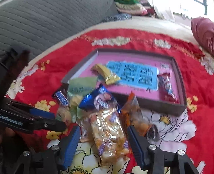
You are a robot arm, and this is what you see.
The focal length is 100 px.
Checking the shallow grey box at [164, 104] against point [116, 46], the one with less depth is the shallow grey box at [164, 104].
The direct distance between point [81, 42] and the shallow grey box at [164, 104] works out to 21.8in.
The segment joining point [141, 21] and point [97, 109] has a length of 47.9in.
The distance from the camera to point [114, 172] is 4.5in.
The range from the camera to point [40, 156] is 2.2in.
